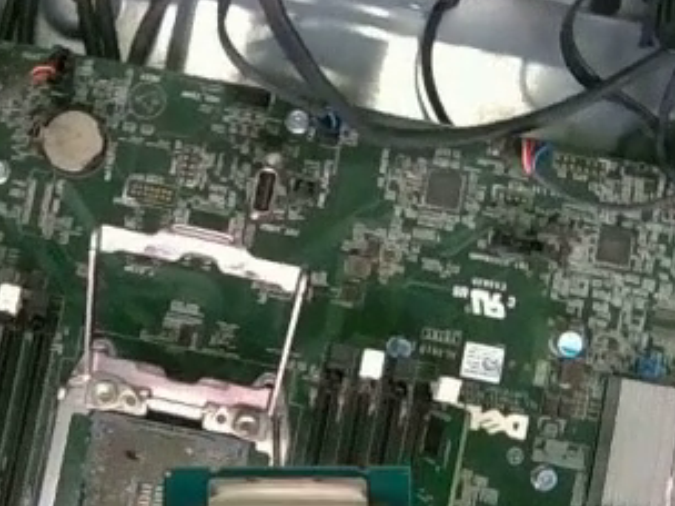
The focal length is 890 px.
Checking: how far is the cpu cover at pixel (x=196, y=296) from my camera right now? About 11.2 in from the camera.
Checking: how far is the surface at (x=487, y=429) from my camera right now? About 11.5 in from the camera.
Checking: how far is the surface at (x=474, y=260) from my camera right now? About 11.6 in from the camera.
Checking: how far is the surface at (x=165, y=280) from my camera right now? About 11.2 in from the camera.
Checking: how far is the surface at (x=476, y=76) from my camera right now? About 12.3 in from the camera.
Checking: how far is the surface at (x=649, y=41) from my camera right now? About 10.1 in from the camera.
